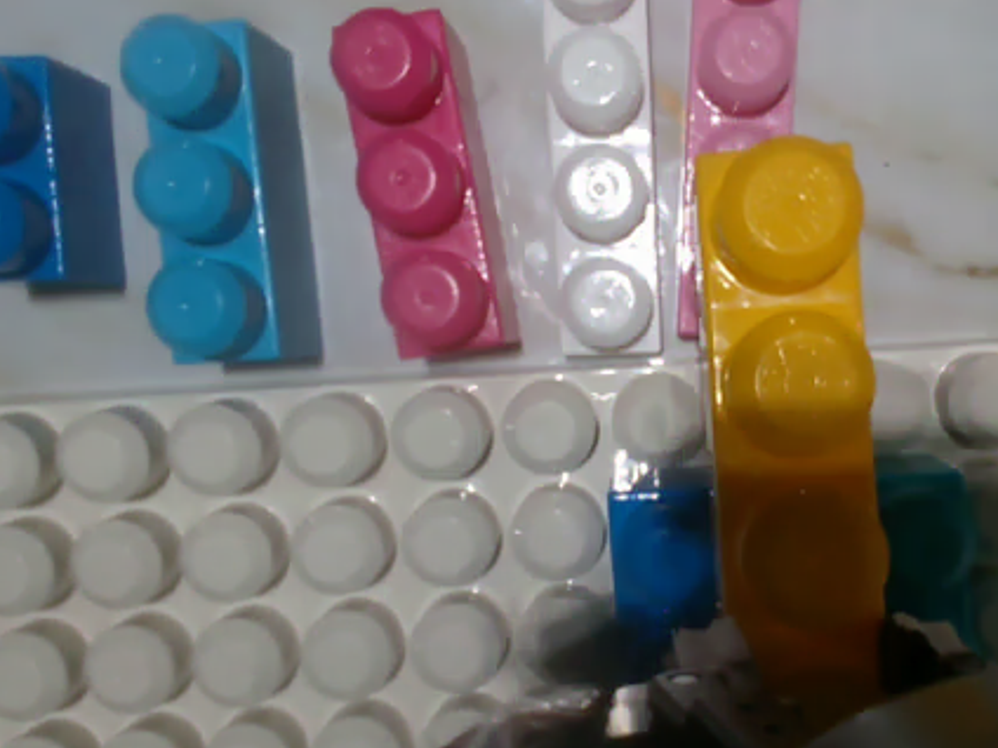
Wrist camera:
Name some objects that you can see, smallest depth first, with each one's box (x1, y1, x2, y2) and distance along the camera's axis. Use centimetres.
blue toy brick: [878, 456, 982, 654], 27.6 cm
blue toy brick: [607, 470, 718, 680], 27.8 cm
light pink toy brick: [330, 9, 518, 360], 28.1 cm
blue toy brick: [122, 14, 320, 365], 28.3 cm

